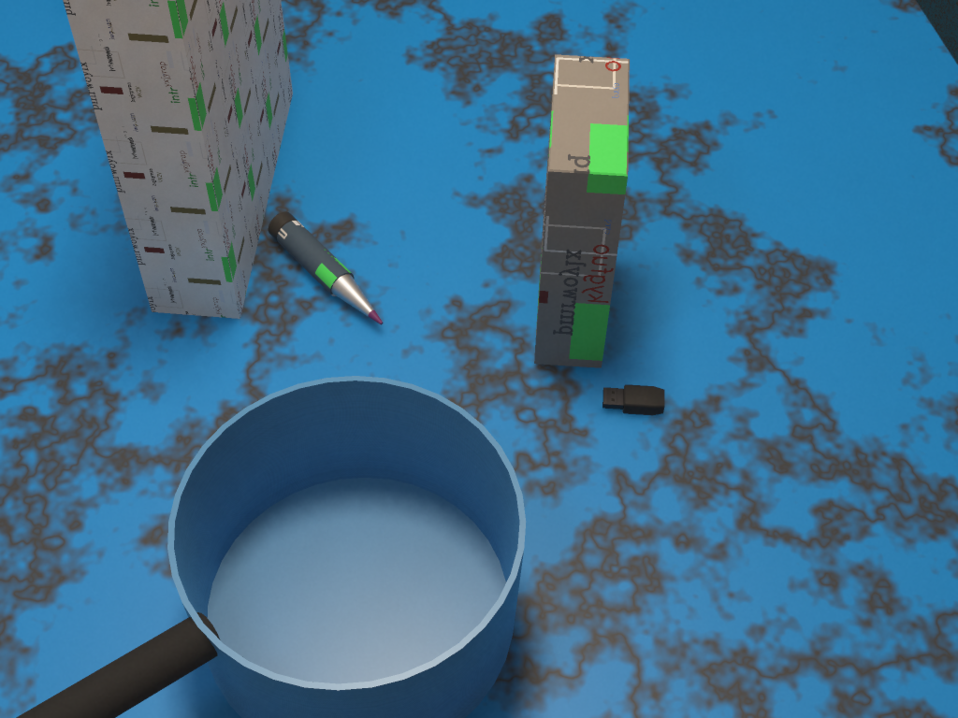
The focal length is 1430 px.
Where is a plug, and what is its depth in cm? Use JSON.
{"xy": [634, 399], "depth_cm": 82.6}
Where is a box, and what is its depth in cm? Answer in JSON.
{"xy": [582, 208], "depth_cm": 73.8}
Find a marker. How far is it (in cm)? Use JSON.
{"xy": [319, 263], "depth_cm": 87.4}
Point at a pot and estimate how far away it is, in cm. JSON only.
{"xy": [335, 562], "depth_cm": 76.9}
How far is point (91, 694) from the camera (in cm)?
61.7
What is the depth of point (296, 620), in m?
0.75
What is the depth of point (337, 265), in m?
0.87
